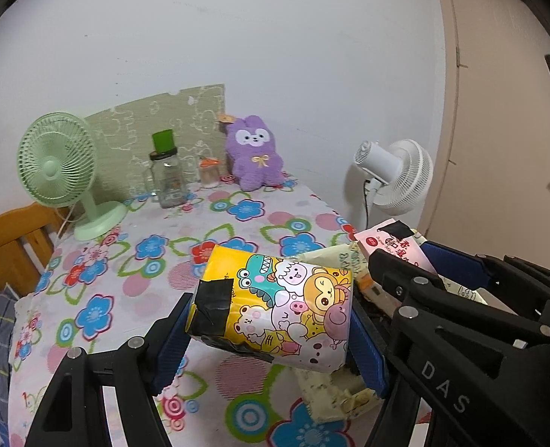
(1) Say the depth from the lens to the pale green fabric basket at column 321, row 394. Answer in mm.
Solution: 119 mm.
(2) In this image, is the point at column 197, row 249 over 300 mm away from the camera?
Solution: Yes.
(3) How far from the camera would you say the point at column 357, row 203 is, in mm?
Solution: 971 mm.
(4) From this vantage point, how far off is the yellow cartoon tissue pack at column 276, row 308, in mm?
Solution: 97 mm.
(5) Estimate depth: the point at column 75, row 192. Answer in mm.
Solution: 355 mm.
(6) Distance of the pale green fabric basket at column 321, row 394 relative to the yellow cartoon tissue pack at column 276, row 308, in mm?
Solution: 84 mm.
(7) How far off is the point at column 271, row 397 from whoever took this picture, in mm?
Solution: 190 mm.
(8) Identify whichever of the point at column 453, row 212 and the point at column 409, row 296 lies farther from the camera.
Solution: The point at column 453, row 212.
